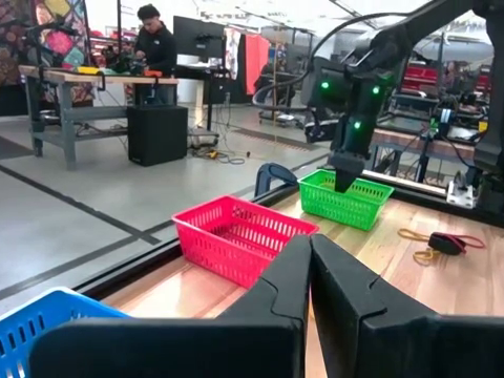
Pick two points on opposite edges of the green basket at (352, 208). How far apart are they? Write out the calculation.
Real size ≈ 13.8 cm
Opposite edges: (301, 188), (380, 209)
Size in the image = √((380 − 301)² + (209 − 188)²) = 82 px
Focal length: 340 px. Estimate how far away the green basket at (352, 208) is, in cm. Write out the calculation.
Depth = focal length × real size ÷ size in the image = 340 × 13.8 ÷ 82 = 57.2 cm
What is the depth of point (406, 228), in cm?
60.7
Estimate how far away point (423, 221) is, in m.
0.650
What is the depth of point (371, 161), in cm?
184.9
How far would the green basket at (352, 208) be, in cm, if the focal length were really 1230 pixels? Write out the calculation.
Depth = focal length × real size ÷ size in the image = 1230 × 13.8 ÷ 82 = 207.0 cm
